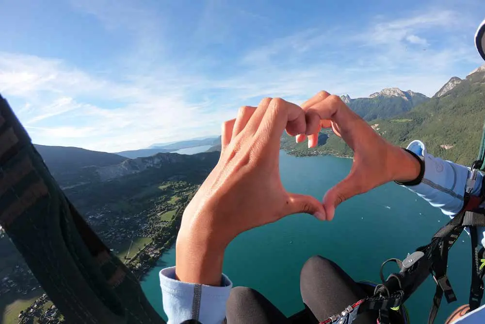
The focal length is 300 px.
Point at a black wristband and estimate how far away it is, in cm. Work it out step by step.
Location: (421, 171)
Edge pixels: (412, 185), (417, 155)
Apparent size = √((417 − 412)² + (185 − 155)²) = 30 px
Physical size ≈ 5.5 cm
Depth = focal length × physical size / apparent size = 300 × 5.5 / 30 = 55.0 cm
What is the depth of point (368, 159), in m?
0.463
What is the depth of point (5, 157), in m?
0.248
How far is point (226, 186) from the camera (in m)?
0.356
